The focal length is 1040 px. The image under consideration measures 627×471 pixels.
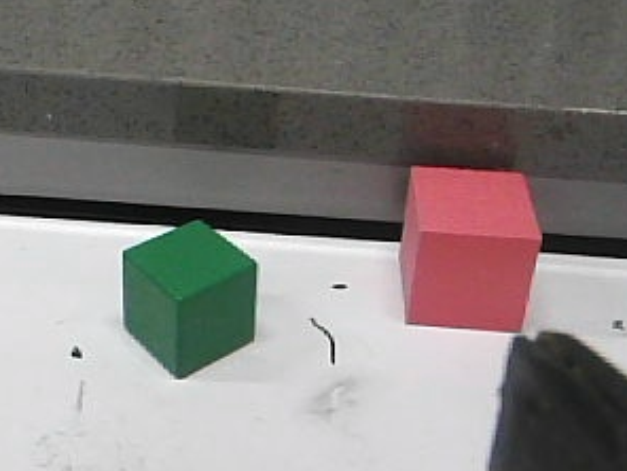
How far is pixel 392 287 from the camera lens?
57.0cm

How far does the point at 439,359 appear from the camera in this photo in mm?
529

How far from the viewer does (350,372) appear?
0.516 metres

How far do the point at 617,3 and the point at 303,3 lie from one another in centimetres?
20.4

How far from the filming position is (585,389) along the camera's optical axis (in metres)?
0.098

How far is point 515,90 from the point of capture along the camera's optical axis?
566 mm

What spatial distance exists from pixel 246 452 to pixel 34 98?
0.750 feet

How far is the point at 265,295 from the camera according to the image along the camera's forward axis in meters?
0.557

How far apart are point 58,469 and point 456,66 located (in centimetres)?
30.4

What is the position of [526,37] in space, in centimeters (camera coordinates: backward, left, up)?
(-62.4, -12.7, 11.9)

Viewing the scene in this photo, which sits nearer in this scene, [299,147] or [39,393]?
[39,393]

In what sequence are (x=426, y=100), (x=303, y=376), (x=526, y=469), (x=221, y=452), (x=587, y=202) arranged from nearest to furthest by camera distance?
(x=526, y=469) < (x=221, y=452) < (x=303, y=376) < (x=426, y=100) < (x=587, y=202)

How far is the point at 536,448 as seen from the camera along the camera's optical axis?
0.351ft

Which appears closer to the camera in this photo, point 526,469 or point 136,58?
point 526,469

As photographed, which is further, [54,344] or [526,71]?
[526,71]

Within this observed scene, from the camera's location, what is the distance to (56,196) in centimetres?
60.1

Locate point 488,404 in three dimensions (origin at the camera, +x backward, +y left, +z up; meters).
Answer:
(-0.505, -0.082, -0.079)

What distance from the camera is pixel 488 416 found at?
19.63 inches

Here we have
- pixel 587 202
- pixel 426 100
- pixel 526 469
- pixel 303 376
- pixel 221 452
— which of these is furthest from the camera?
pixel 587 202

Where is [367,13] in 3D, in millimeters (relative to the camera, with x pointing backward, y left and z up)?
(-638, -34, 137)

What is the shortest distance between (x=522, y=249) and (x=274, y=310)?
0.428ft

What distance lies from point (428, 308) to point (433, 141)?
93 mm

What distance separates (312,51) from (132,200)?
5.33 inches
